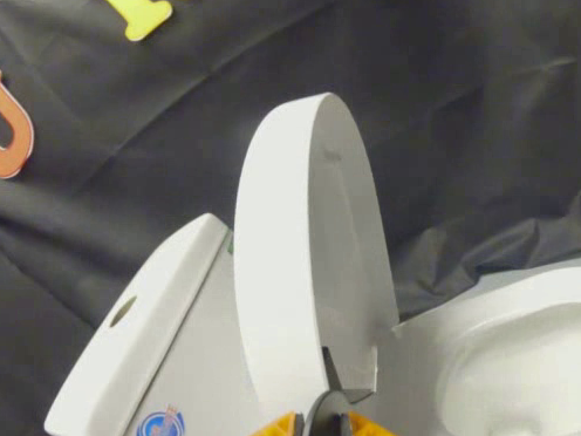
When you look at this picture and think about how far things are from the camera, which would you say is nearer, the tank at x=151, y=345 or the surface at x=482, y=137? the tank at x=151, y=345
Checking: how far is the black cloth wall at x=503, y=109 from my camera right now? 868 mm
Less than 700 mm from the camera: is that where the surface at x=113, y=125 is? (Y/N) N
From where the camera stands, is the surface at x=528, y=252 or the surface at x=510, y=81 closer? the surface at x=510, y=81
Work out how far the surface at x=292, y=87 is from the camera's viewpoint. 864 mm
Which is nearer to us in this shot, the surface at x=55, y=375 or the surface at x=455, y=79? the surface at x=455, y=79
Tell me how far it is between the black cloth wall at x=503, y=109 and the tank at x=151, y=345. 1012 mm
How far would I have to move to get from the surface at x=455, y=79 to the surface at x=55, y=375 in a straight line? 1581 mm
